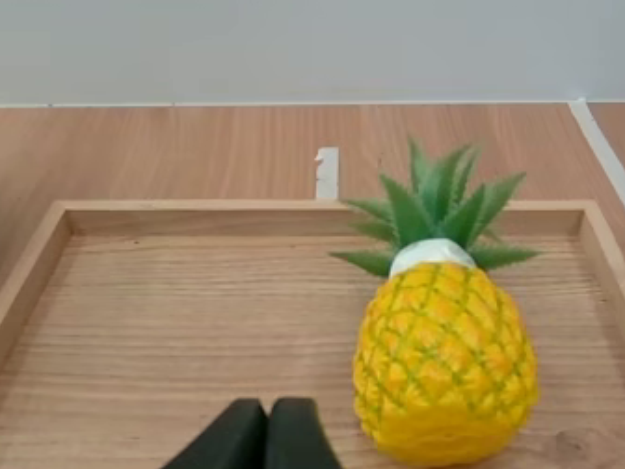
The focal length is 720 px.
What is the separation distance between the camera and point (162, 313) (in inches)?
12.14

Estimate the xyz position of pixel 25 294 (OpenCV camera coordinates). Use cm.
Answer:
(-12.0, 2.5, 30.7)

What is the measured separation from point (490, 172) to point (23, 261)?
246mm

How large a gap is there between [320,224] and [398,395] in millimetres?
145

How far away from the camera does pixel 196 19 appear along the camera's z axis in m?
0.449

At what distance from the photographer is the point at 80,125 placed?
0.467 metres

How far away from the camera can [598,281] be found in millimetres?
310

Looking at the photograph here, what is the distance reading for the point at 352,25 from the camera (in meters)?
0.446

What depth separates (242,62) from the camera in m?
0.465

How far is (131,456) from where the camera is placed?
250 millimetres

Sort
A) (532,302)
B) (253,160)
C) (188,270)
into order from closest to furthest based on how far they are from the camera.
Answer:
1. (532,302)
2. (188,270)
3. (253,160)

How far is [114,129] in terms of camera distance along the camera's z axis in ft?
1.514

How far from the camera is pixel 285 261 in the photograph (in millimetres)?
333

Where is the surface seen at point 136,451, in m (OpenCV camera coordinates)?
(-0.060, 0.075, 0.252)

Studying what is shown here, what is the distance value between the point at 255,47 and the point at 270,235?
163 millimetres

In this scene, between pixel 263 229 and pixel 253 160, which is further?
pixel 253 160

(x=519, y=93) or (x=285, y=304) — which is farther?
(x=519, y=93)

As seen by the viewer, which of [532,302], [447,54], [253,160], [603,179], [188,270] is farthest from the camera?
[447,54]

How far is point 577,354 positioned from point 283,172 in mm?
198

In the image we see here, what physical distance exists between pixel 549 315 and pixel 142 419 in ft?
0.548

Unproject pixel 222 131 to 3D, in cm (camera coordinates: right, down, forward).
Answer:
(-5.6, -6.5, 45.5)

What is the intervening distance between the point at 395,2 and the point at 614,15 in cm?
13.6

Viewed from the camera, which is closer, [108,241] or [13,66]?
[108,241]
